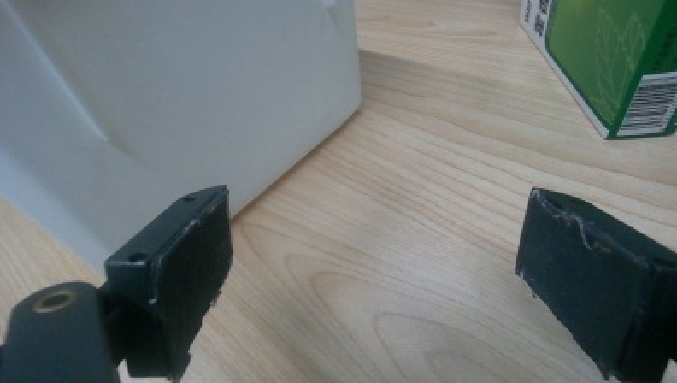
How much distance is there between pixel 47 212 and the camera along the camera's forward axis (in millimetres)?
109

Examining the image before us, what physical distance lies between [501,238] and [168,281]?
0.404 ft

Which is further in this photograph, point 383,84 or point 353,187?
point 383,84

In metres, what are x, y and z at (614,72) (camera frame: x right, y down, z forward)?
(0.121, -0.052, 0.162)

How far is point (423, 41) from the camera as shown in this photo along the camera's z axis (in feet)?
0.900

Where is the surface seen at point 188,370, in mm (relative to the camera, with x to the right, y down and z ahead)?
(-51, 61, 126)

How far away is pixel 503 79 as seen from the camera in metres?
0.224

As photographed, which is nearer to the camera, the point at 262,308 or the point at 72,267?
the point at 262,308

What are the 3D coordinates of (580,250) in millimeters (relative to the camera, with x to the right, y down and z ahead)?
(49, 12, 74)

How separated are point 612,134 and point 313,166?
0.142m

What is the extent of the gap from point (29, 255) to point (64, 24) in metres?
0.136

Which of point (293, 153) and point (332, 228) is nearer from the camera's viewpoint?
point (332, 228)

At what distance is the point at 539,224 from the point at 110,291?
89 mm

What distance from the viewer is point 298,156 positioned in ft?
0.613

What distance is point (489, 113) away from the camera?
0.661 ft

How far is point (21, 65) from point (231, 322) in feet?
0.325

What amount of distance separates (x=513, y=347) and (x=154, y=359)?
103 mm

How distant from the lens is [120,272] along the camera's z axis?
62mm

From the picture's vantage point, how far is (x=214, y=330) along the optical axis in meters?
0.135

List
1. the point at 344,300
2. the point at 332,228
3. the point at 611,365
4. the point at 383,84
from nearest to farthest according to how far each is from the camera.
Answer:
the point at 611,365, the point at 344,300, the point at 332,228, the point at 383,84

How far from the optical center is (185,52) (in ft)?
0.397

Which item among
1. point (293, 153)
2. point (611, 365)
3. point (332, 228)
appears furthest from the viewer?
point (293, 153)

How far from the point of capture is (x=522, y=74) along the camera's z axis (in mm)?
224
